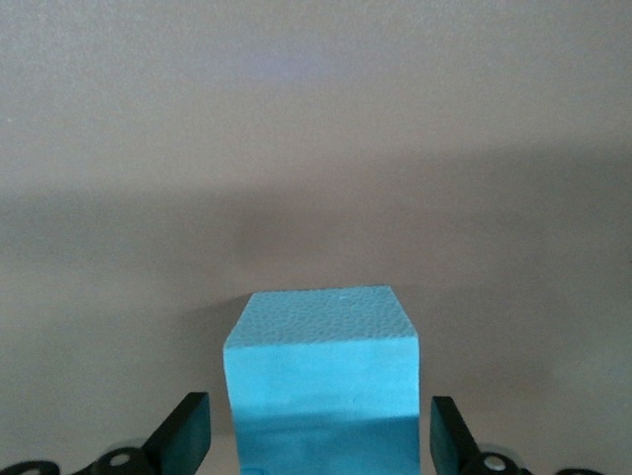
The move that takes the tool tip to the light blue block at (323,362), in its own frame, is 0cm to the right, 4cm up and 4cm back.
